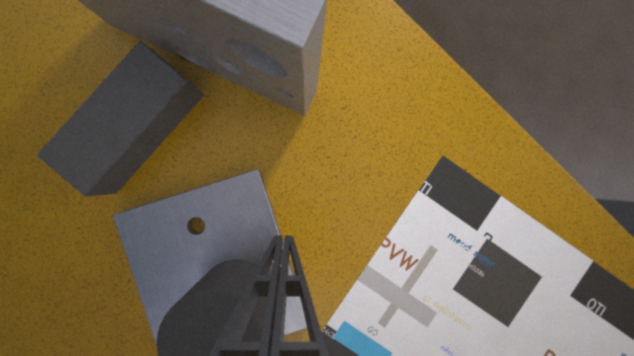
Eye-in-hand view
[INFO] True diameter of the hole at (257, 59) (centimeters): 3.0 centimetres
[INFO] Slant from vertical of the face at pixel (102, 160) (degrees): 90°
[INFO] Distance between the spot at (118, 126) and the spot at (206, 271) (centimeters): 10.7 centimetres
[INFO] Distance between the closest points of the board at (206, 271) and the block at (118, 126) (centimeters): 1.4 centimetres
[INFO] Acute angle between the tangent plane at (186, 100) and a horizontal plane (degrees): 90°
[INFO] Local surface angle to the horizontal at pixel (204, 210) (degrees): 0°
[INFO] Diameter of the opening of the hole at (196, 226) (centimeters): 1.2 centimetres
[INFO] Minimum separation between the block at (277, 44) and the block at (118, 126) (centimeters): 0.6 centimetres
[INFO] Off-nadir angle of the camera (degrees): 2°
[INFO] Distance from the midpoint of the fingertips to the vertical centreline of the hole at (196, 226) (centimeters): 6.6 centimetres
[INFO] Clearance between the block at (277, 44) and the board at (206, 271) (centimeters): 4.8 centimetres
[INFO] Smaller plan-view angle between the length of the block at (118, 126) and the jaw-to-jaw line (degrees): 50°
